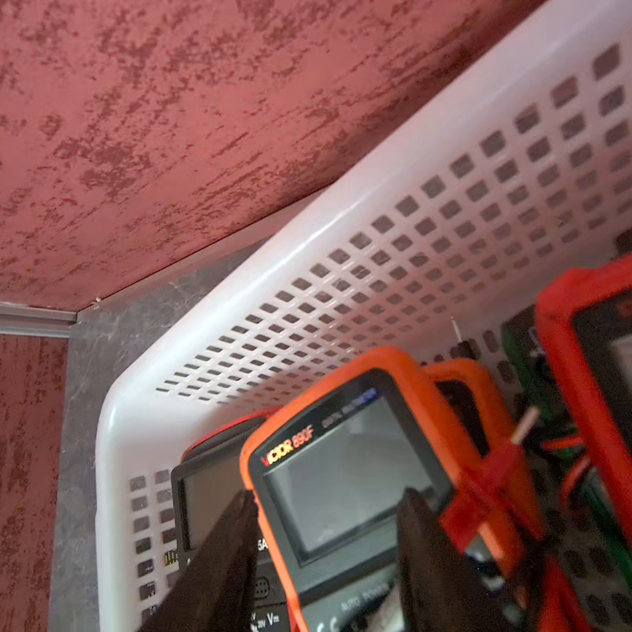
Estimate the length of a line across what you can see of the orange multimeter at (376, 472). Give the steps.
Physical span ≈ 8.1 cm
Opposite edges: (270, 550), (455, 416)
Span in the image = √((455 − 270)² + (550 − 416)²) = 228 px
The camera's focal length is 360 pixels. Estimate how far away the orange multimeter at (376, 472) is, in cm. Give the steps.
Depth = focal length × physical span ÷ span in the image = 360 × 8.1 ÷ 228 = 12.8 cm
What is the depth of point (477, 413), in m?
0.142
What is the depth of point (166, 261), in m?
0.427
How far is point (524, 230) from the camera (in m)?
0.142
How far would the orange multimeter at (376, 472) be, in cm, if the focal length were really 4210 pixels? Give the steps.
Depth = focal length × physical span ÷ span in the image = 4210 × 8.1 ÷ 228 = 149.6 cm
